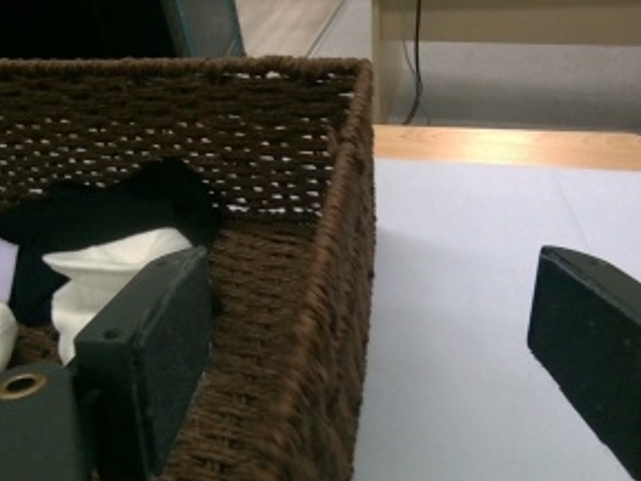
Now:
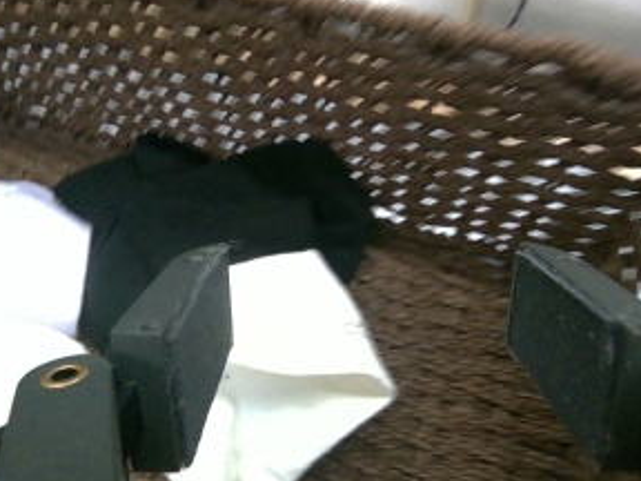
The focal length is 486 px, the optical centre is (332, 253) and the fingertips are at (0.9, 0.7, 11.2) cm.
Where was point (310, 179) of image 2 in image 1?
[169, 185]
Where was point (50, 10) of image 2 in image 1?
out of view
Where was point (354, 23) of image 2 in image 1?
[164, 72]
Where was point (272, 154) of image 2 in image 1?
[143, 174]
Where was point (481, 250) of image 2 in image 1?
[304, 218]
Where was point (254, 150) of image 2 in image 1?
[132, 175]
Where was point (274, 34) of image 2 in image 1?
[122, 90]
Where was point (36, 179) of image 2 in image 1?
out of view
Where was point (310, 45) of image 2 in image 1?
[144, 92]
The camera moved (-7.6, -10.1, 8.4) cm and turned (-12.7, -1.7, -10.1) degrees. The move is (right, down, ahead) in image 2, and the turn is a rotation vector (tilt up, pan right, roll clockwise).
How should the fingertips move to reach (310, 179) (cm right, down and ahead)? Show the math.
Same point in image 1: (169, 185)
Lens distortion: small
With the camera's turn undone = (169, 185) rotated by (12.7, 1.7, 10.1) degrees = (200, 43)
Parallax in y = 43 - 179 = -136 px
Pixels from centre = 43 - 253 = -210 px
Depth = (focal length * move down - pixels from centre * move ahead) / parallax = (486 * (-10.1) - (-210) * 8.4) / (-136) = (-4908.6 - (-1764)) / (-136) = -3144.6 / (-136) = 23.1 cm
Right of the camera = (x - centre x) * depth / focal length = (310 - 332) * 23.1 / 486 = -1.0 cm
Down from the camera = (y - centre y) * depth / focal length = (179 - 253) * 23.1 / 486 = -3.5 cm
Offset = (right, down, depth) - fingertips = (-1.0, -3.5, 23.1) - (0.9, 0.7, 11.2) = (-1.9, -4.2, 11.9) cm
Is that point where the fingertips would close? no
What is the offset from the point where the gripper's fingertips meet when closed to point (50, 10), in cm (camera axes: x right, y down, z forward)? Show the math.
Same point in image 1: out of view, so can't triangulate
Estimated depth: about 22.0 cm
Right of the camera: about -13.0 cm
Down from the camera: about -11.2 cm
Offset = (right, down, depth) - fingertips = (-13.0, -11.2, 22.0) - (0.9, 0.7, 11.2) = (-13.9, -11.9, 10.8) cm
Is that point where the fingertips would close? no
